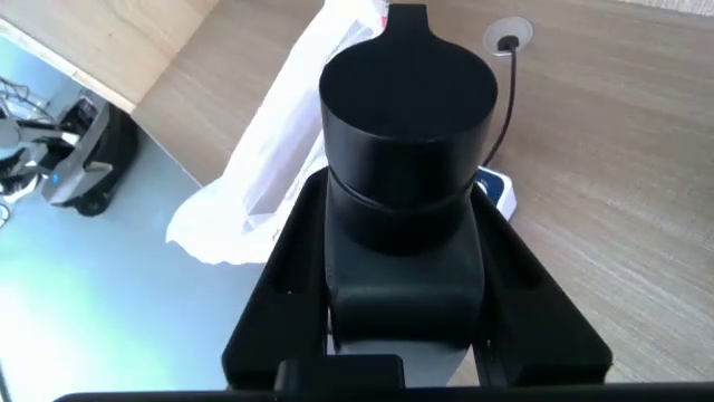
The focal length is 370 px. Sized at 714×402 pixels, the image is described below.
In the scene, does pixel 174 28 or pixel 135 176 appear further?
pixel 135 176

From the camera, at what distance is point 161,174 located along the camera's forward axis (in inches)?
64.25

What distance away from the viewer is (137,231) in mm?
1569

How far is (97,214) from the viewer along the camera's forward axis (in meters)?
1.747

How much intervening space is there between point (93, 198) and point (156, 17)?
141.0 cm

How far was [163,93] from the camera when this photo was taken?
2.197 ft

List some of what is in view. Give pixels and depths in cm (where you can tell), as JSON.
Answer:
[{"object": "scanner", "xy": [499, 192], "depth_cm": 34.5}, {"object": "white shopping bag", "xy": [268, 180]}]

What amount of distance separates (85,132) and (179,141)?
150.5cm

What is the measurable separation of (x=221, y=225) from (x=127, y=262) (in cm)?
142.3

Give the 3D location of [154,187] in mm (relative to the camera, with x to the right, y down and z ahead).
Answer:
(-909, -59, 1624)

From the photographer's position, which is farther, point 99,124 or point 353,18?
point 99,124

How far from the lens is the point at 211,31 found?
0.675m

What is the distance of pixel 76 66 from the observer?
633mm

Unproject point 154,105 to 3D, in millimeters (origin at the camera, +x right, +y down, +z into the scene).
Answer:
(-376, -175, 671)

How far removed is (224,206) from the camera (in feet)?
1.318

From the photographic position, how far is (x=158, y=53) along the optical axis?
2.333 ft

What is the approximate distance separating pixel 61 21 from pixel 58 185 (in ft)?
4.550

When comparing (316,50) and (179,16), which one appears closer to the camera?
(316,50)
